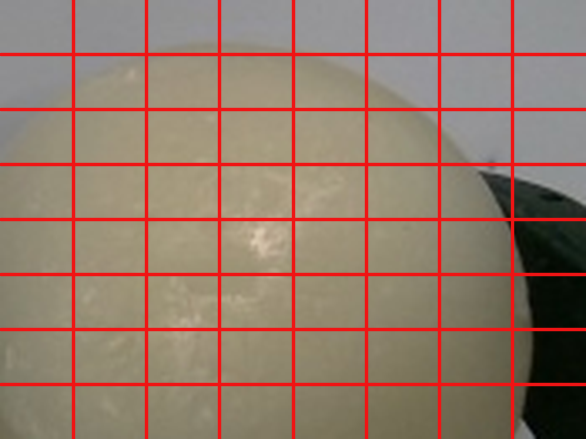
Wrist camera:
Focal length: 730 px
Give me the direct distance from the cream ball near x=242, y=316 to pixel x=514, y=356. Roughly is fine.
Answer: 1 inch.
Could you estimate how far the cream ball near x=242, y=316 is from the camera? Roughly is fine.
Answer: 3 inches.
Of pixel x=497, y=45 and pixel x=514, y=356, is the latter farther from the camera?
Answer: No.
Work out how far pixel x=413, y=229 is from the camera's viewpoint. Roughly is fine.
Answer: 3 inches.
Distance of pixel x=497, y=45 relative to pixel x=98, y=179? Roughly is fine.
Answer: 4 inches.
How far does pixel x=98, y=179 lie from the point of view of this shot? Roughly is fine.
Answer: 3 inches.
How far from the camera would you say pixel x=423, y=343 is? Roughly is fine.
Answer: 3 inches.
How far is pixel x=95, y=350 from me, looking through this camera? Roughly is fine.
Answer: 3 inches.
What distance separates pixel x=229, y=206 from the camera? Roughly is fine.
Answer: 3 inches.
